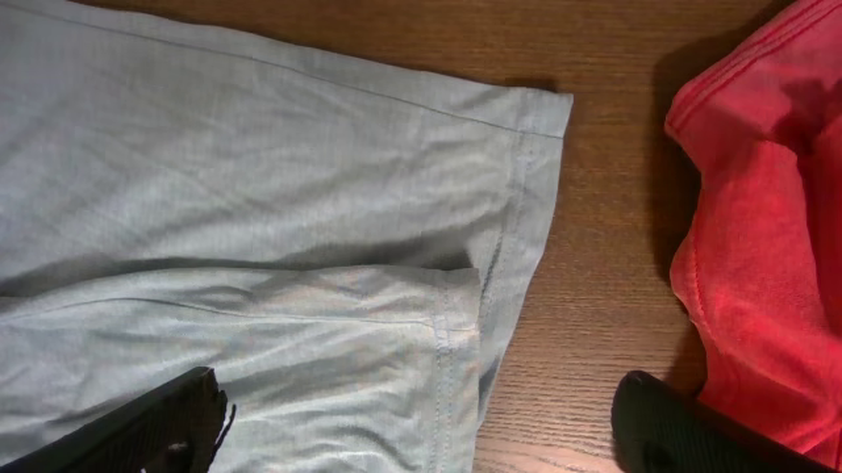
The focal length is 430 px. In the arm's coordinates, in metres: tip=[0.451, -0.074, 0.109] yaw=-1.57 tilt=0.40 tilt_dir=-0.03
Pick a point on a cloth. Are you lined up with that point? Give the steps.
Cloth: at (753, 118)
Going straight down, the gripper lands at: (414, 302)
Error right in the image ≈ 0.144 m
Error up in the image ≈ 0.083 m
Image right, in the arm's axes = (cos(yaw), sin(yaw)) = (cos(-1.57), sin(-1.57)) = (0.001, -1.000)
Image up, in the arm's axes = (-sin(yaw), cos(yaw)) = (1.000, 0.001)
Move = error right × image right + error up × image up = 0.144 × (0.001, -1.000) + 0.083 × (1.000, 0.001) = (0.083, -0.144) m
Goal = tip + move = (0.451, -0.074) + (0.083, -0.144) = (0.534, -0.218) m
Length of the move = √(0.083² + (-0.144)²) = 0.166 m
Lined up (within 0.02 m)? 0.166 ≥ 0.02, so no
